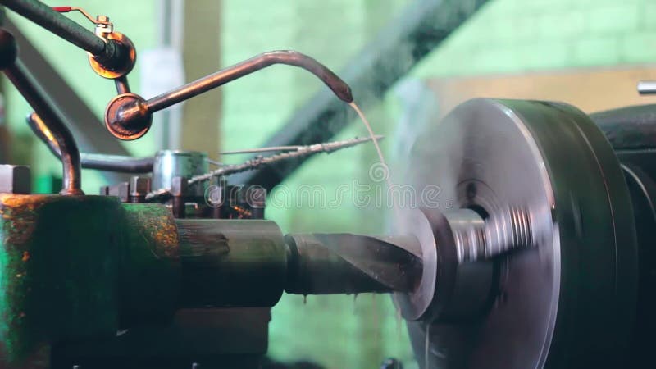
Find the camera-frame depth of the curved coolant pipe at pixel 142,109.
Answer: about 982 mm
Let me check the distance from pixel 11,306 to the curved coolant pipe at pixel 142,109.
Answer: about 228 mm
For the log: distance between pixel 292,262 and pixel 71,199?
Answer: about 234 mm
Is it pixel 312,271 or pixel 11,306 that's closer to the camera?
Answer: pixel 11,306
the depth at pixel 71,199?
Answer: about 882 mm
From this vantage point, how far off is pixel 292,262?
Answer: about 1011 mm
